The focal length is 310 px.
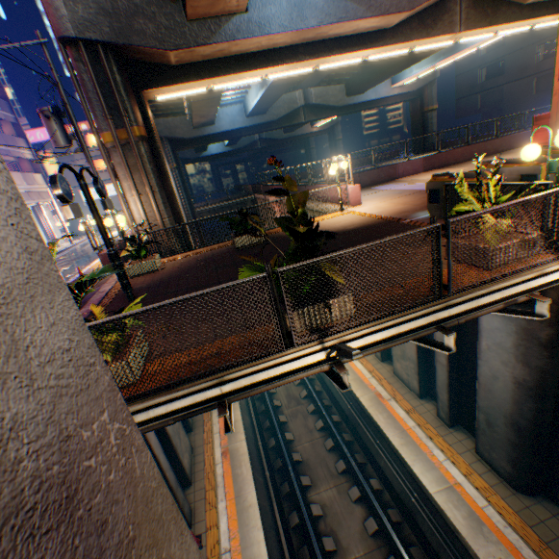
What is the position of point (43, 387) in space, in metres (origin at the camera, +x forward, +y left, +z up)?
(1.48, 1.16, -0.53)

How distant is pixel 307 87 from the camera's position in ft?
113

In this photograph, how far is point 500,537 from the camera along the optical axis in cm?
680

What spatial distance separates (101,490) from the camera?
168 centimetres

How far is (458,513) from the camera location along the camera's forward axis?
7.41 metres

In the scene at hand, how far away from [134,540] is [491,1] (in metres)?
21.8

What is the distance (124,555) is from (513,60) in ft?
173

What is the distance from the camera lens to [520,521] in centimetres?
698

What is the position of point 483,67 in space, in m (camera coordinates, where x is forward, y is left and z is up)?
(40.67, -26.13, 27.00)

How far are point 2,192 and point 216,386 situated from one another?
11.3ft

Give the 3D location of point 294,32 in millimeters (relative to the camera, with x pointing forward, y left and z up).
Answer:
(11752, -566, 9128)

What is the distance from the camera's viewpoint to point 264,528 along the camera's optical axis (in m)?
8.44

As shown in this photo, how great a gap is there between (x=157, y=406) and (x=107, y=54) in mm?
12435

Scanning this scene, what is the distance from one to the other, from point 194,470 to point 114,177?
11409 millimetres

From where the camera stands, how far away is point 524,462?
7.16 metres

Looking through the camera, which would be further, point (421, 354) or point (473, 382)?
point (421, 354)

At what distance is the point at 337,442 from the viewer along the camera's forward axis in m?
11.2

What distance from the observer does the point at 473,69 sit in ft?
138

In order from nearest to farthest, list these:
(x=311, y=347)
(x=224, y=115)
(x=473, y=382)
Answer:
(x=311, y=347) < (x=473, y=382) < (x=224, y=115)

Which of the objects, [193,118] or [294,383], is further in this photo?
[193,118]

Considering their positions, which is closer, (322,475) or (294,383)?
(322,475)

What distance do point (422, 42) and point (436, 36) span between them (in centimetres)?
56

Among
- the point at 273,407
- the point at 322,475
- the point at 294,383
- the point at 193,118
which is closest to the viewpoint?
the point at 322,475
